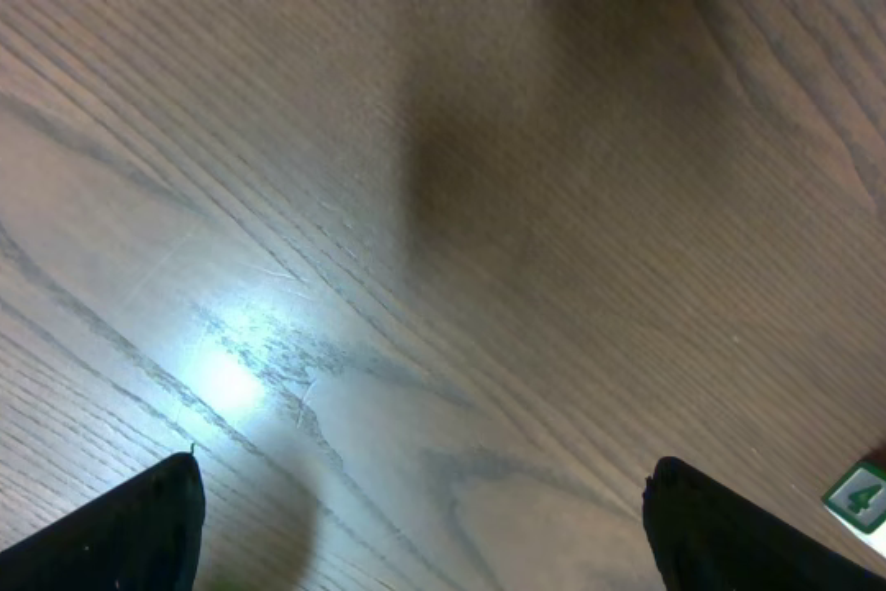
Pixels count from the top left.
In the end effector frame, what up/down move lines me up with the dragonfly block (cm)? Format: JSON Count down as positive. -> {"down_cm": 12.3}
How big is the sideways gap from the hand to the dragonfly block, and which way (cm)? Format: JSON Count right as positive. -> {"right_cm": 21.0}
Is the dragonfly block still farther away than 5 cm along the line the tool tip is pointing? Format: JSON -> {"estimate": true}
